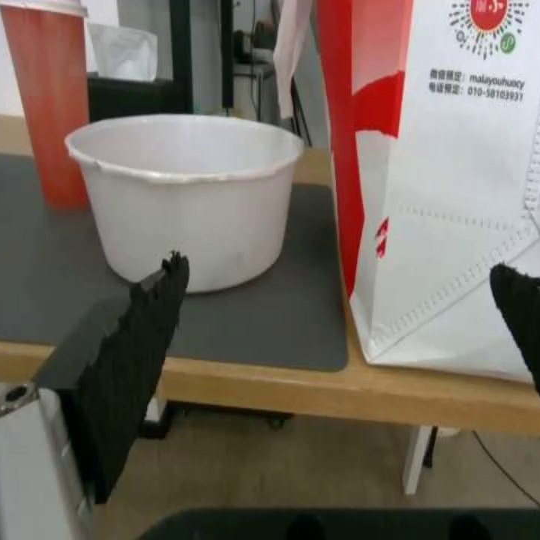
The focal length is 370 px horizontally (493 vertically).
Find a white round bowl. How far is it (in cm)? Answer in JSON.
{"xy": [188, 196], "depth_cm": 29.1}
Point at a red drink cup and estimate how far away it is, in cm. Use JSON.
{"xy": [47, 104], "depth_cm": 42.0}
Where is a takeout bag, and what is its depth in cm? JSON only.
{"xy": [489, 179], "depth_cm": 24.0}
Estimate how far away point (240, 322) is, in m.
0.324
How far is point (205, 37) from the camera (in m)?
1.281
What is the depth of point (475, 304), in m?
0.264
